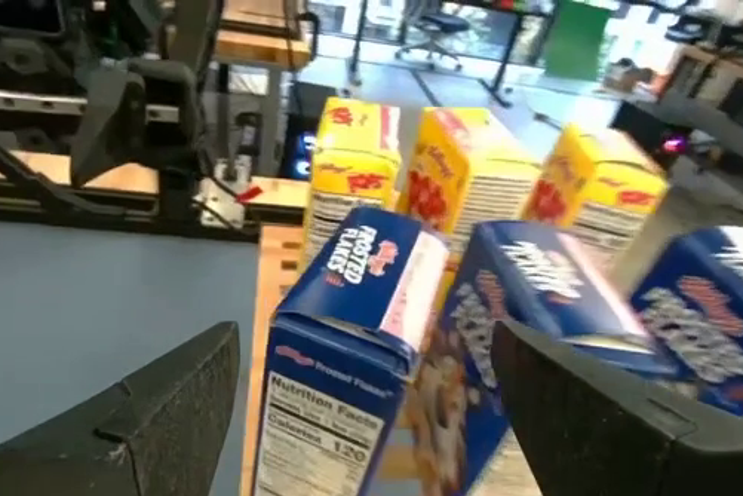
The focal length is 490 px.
Suppose a toy car drives from the yellow box at (599, 190) straight to the photo's right side. Does it have to cross the middle of the photo?
No.
With the camera held level facing south, which way from centre lies the yellow box at (599, 190), east or west?
West.
